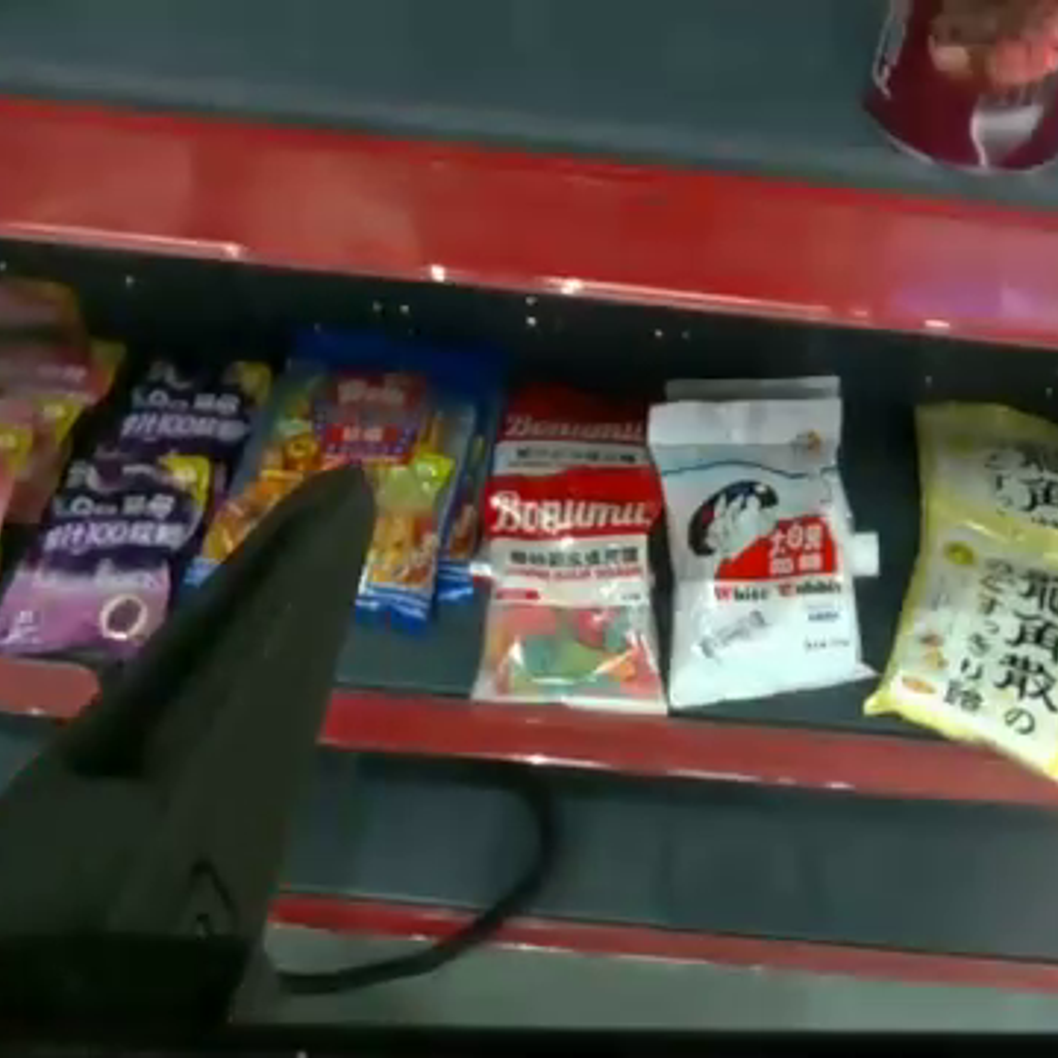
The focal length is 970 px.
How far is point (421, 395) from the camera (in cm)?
72.0
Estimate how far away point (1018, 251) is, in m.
0.289
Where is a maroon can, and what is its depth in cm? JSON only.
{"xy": [977, 77], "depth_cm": 27.0}
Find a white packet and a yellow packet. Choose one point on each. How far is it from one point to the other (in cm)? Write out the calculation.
White packet: at (768, 642), depth ≈ 64.9 cm
Yellow packet: at (983, 677), depth ≈ 64.4 cm
Gap across the image ≈ 14.4 cm
Depth gap = 64.9 - 64.4 = 0.5 cm
Straight-line distance = √(gap across the image² + depth gap²) = √(14.4² + 0.5²) = 14.4 cm
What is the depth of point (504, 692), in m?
0.632
